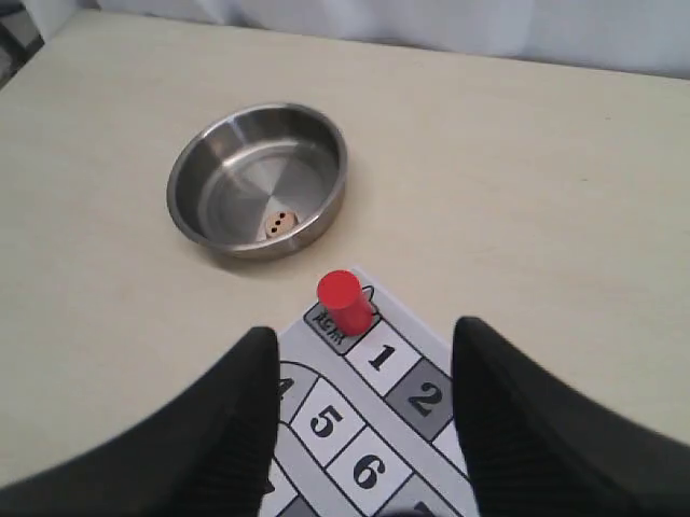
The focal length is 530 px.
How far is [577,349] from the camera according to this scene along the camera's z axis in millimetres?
397

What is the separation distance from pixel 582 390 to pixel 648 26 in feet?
1.116

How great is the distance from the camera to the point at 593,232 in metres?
0.446

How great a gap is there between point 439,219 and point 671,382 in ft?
0.704

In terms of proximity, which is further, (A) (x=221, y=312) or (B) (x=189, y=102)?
(B) (x=189, y=102)

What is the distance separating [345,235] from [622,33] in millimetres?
325

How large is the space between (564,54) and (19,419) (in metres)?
0.623

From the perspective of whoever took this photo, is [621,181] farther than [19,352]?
No

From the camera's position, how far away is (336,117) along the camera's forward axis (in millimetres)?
585

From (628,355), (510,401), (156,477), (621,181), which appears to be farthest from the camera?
(621,181)

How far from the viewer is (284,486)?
1.279 ft

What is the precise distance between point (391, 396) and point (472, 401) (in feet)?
1.023

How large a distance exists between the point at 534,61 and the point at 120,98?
1.651 ft

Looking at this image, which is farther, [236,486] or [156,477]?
[236,486]

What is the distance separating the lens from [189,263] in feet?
1.700

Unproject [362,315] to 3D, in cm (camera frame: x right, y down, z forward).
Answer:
(1.5, 6.2, 42.1)

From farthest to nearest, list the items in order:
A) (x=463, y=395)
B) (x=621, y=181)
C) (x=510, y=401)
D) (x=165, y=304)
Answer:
(x=165, y=304), (x=621, y=181), (x=463, y=395), (x=510, y=401)

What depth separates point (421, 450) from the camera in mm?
383

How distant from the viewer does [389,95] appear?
58.6 centimetres

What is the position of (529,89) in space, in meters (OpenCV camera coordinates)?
(0.190, -0.151, 0.548)

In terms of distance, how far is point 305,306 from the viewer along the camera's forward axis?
0.466 metres

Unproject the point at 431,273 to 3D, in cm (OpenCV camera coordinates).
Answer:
(7.5, 3.1, 45.6)

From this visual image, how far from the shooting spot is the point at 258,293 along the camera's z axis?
483 mm
